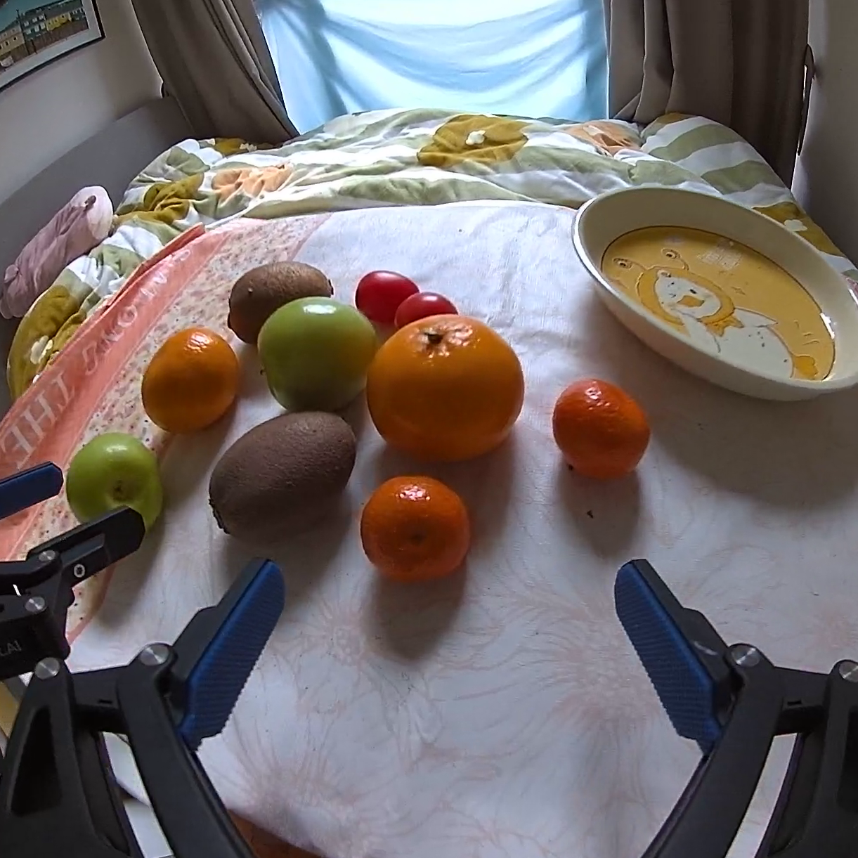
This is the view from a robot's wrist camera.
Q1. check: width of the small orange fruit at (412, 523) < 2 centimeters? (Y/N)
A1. N.

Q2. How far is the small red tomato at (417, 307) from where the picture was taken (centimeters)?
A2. About 20.3 centimeters.

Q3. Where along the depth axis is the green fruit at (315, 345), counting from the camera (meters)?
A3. I'd estimate 0.169 meters.

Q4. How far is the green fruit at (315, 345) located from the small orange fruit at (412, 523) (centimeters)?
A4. Looks like 8.6 centimeters.

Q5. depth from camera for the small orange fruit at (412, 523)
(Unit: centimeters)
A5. Close to 13.4 centimeters.

